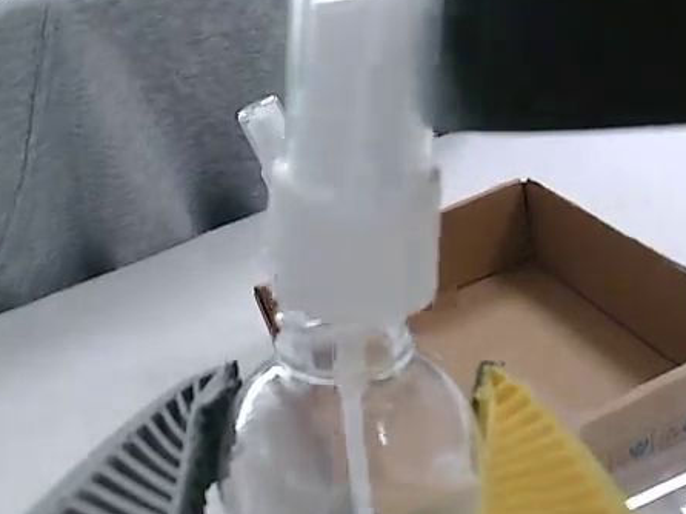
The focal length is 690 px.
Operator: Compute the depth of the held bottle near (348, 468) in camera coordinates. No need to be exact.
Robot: 10 centimeters
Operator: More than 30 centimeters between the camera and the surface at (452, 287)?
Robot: yes
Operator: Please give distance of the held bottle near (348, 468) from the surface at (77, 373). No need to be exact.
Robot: 32 centimeters
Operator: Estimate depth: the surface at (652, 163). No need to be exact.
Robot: 45 centimeters
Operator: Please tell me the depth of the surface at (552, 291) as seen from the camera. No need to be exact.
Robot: 36 centimeters
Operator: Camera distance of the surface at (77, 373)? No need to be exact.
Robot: 39 centimeters
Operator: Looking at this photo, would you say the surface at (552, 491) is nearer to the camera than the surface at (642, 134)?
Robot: yes
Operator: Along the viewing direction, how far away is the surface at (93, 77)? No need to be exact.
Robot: 41 centimeters
